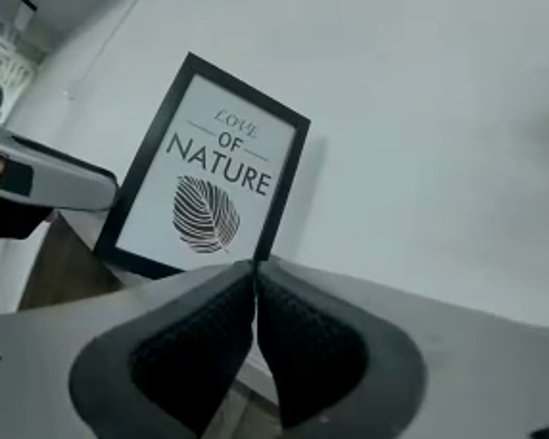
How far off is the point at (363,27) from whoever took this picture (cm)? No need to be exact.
34
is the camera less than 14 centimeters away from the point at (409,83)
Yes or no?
No.
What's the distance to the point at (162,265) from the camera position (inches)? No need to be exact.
10
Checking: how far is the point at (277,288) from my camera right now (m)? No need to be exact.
0.10
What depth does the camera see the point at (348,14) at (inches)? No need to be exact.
14
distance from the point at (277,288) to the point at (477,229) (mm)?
212
